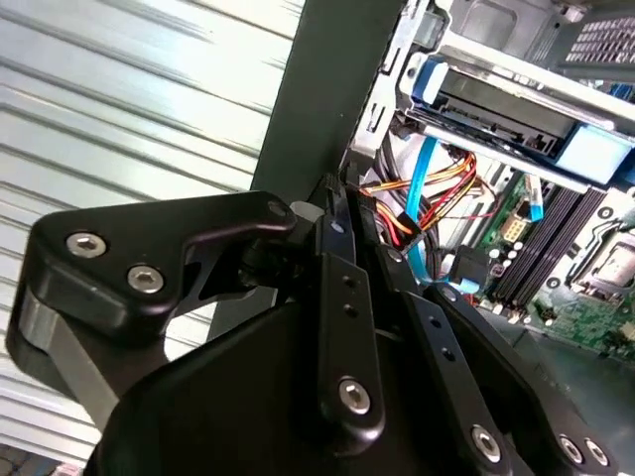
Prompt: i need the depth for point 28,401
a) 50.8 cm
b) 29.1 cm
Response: a

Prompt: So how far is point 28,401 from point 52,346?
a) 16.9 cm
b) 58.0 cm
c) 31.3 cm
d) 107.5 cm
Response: b

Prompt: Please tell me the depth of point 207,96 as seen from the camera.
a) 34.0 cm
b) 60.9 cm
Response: a

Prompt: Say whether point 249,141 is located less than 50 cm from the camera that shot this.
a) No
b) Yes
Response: b

